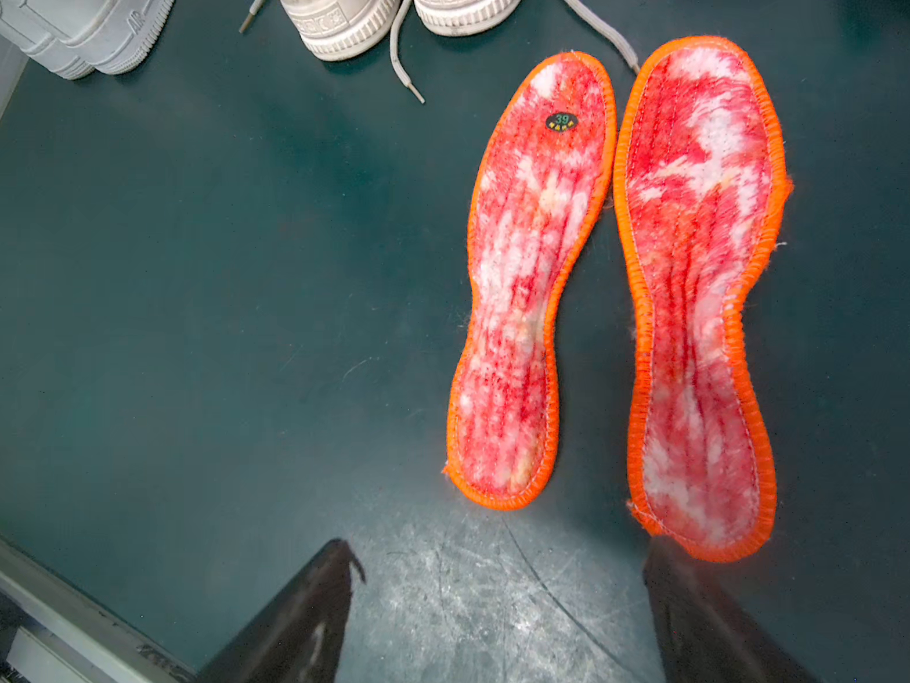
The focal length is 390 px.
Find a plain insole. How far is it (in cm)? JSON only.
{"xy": [702, 301], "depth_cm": 17.5}
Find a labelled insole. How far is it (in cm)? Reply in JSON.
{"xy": [512, 290], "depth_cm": 20.3}
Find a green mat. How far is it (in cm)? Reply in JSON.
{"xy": [195, 301], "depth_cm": 29.4}
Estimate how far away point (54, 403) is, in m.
0.32
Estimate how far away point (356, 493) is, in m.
0.22
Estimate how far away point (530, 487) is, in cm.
18.8
